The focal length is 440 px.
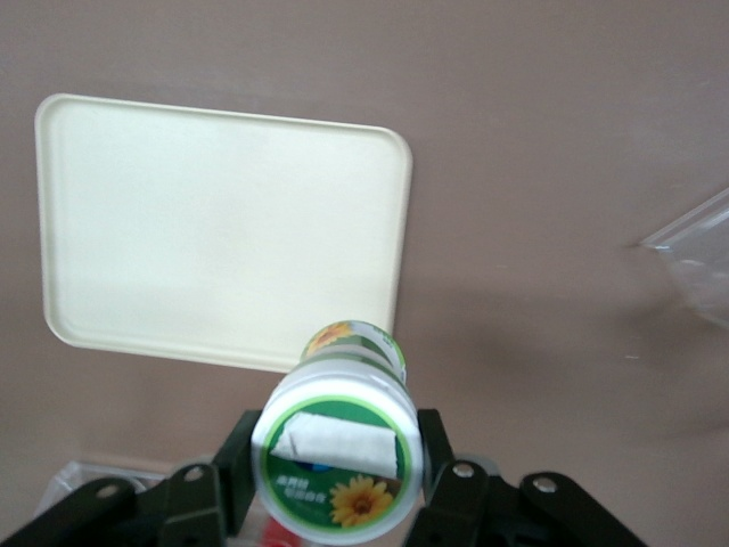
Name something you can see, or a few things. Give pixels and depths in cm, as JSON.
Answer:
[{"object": "green gum", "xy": [340, 450], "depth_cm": 13.2}]

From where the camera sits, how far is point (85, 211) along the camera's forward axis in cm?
46.9

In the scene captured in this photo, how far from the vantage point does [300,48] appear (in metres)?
0.427

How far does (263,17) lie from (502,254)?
0.335 m

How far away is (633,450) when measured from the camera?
1.627 feet

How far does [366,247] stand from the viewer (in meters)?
0.462

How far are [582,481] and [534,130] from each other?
40.1 cm

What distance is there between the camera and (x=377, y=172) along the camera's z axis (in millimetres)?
445

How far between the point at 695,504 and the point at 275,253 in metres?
0.560

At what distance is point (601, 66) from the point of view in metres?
0.416

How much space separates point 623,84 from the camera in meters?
0.419

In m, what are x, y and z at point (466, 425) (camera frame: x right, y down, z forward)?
(0.110, 0.173, 0.500)

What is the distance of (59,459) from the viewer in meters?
0.536

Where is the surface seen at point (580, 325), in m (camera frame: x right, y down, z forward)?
(0.226, 0.055, 0.469)

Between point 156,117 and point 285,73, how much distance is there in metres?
0.141

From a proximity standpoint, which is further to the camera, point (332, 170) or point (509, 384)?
point (509, 384)

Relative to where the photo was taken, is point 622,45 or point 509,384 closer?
point 622,45

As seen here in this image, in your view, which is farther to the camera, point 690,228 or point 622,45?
point 690,228
